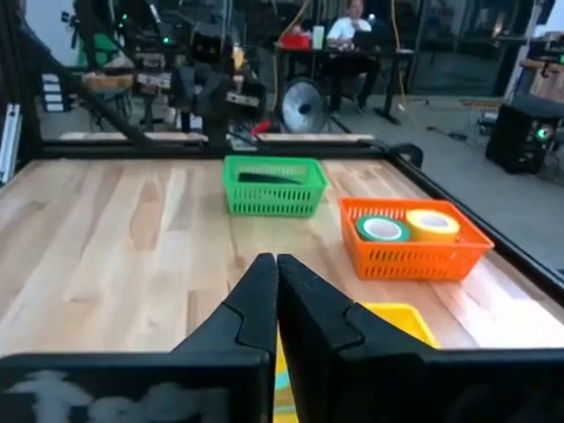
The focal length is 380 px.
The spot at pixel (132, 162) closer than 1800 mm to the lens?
Yes

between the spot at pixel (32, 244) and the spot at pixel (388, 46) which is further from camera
The spot at pixel (388, 46)

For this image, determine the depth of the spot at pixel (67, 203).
555 mm

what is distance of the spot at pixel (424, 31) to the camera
4629 mm

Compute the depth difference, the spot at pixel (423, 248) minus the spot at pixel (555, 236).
-1989 mm

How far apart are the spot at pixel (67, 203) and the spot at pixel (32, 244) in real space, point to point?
115 mm

